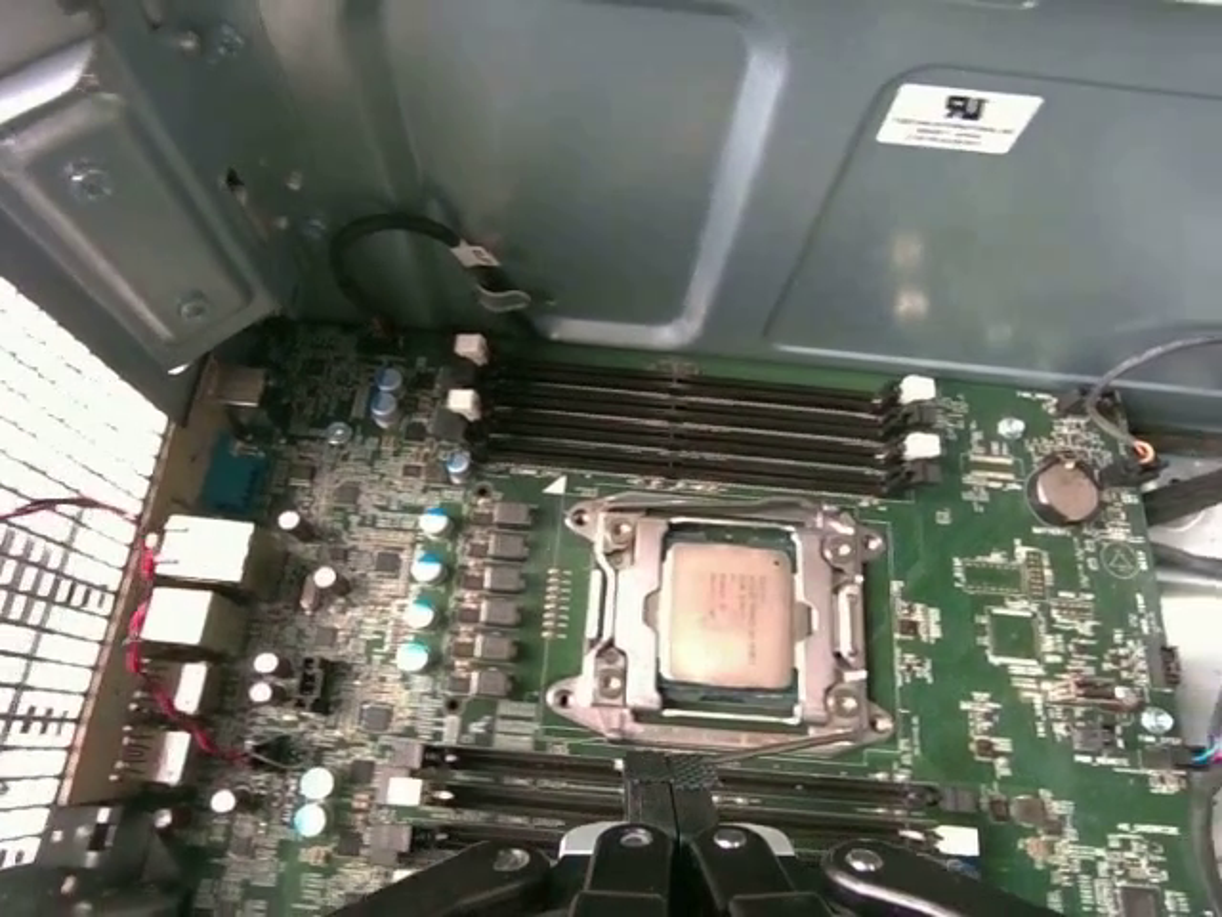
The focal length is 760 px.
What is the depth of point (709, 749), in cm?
21.8
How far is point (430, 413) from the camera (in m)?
0.253
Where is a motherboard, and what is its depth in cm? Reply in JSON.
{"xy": [863, 587], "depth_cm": 24.0}
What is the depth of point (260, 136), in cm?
17.9
